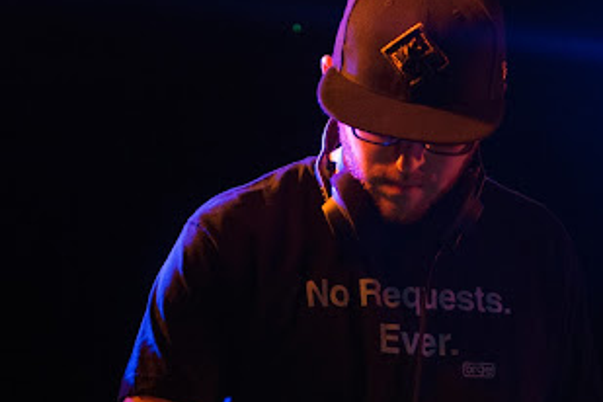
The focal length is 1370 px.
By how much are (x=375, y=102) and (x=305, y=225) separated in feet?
1.26

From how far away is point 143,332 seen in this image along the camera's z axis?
278 cm

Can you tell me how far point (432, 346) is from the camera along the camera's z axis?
2.90 m

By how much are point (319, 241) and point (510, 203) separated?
21.6 inches

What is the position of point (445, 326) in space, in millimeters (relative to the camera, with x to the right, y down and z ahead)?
(312, 272, 2938)

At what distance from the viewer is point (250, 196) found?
3022 mm

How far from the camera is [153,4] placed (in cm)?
473

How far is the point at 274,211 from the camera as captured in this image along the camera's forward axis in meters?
2.99

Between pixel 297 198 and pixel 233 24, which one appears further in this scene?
pixel 233 24

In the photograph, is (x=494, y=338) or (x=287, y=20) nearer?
(x=494, y=338)

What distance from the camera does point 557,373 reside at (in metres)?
3.15

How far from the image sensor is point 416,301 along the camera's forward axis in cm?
294

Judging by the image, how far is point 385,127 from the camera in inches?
106

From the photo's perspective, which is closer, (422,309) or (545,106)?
(422,309)

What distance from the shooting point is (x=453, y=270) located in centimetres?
303

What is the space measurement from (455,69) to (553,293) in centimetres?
69

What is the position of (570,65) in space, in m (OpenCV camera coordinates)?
(1.03, -0.52, 5.21)

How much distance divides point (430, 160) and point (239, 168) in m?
1.95

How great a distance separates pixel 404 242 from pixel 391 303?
16 centimetres

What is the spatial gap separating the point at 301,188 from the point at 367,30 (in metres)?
0.42

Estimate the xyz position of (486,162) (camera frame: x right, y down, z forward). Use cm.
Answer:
(69, -14, 510)
